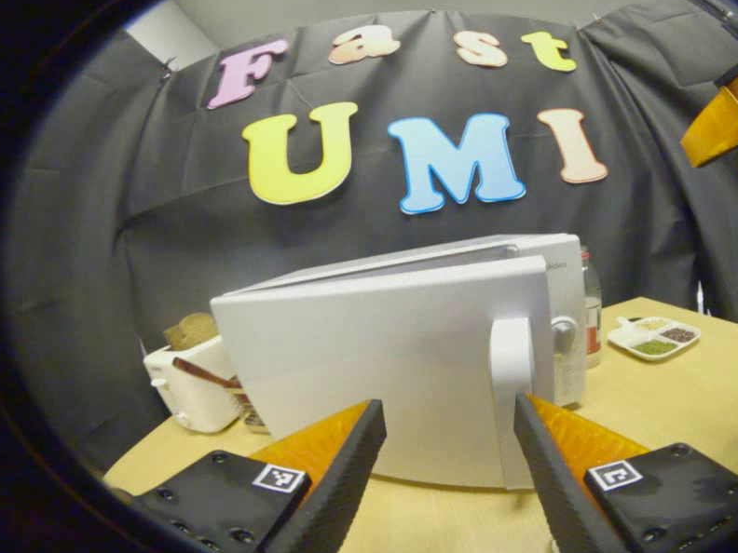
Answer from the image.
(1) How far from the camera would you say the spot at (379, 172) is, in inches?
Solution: The depth is 30.6in.
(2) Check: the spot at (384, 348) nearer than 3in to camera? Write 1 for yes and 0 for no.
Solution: 0
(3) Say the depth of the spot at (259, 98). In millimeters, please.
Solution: Close to 813mm.
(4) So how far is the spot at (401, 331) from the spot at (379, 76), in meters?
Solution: Roughly 0.982m.
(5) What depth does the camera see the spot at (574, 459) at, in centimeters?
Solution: It's 6.7cm away.
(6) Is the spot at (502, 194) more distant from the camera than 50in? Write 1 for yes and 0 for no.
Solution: 0
